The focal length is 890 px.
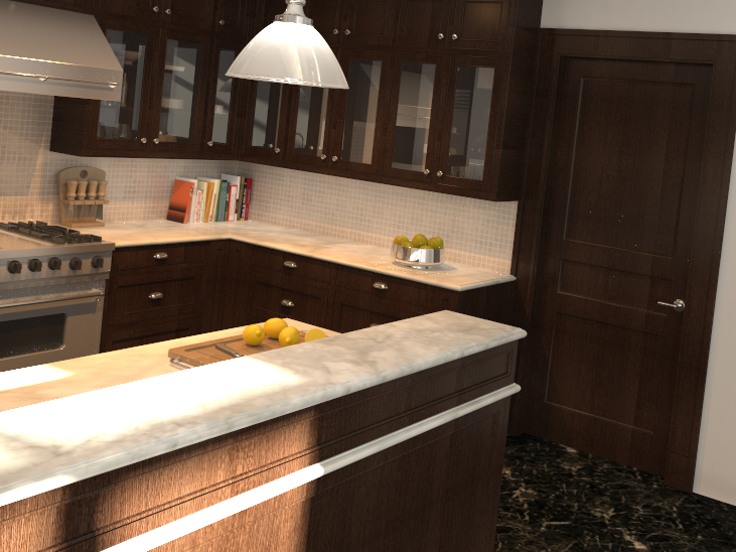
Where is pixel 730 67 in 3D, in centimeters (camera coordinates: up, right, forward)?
(103, 182, 427)

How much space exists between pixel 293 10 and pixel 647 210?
120 inches

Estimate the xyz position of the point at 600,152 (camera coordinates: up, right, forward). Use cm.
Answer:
(68, 129, 484)

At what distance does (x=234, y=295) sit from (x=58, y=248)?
1.31 m

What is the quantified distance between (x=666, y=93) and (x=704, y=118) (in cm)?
25

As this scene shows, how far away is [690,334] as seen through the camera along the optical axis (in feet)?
14.9

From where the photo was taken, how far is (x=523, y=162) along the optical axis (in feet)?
16.4

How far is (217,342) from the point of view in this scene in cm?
308

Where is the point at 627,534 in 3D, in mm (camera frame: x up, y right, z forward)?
(-1146, 1165, 4104)

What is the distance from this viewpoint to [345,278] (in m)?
5.11

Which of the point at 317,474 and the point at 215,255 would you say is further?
the point at 215,255

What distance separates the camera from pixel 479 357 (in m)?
2.78

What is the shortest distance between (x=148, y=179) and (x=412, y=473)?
3743 mm

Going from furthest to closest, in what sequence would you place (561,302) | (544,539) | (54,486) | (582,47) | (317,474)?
1. (561,302)
2. (582,47)
3. (544,539)
4. (317,474)
5. (54,486)

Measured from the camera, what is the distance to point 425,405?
2.57 meters

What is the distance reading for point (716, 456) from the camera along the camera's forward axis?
14.9 feet

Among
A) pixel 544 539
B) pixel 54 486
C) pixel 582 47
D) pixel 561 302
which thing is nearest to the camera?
pixel 54 486

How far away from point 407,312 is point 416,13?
1725 mm

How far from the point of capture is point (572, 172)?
4947mm

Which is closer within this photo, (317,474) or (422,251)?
(317,474)

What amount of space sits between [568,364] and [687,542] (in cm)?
125

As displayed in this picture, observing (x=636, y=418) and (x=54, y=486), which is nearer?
(x=54, y=486)

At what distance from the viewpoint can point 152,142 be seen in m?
5.38
